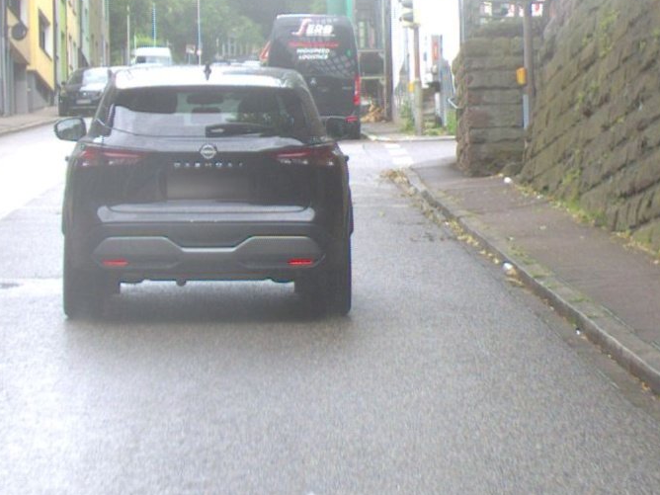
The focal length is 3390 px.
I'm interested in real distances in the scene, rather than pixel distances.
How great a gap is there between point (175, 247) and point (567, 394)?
4.27 meters

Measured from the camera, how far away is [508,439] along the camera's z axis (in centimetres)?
1460

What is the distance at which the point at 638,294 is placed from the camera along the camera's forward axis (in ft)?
72.8

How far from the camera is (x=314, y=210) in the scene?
20443 mm

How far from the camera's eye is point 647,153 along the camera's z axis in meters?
30.4

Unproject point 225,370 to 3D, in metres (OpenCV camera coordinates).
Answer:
(-0.56, 0.65, 18.00)

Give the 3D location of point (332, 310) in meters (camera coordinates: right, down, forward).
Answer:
(0.02, 0.38, 20.45)

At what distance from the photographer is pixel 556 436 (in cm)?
1467

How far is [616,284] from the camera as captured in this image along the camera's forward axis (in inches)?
920

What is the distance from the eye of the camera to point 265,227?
20338 millimetres

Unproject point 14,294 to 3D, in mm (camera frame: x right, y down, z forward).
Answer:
(-2231, 336, 23966)

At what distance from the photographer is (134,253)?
802 inches

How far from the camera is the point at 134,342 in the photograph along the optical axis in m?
20.3
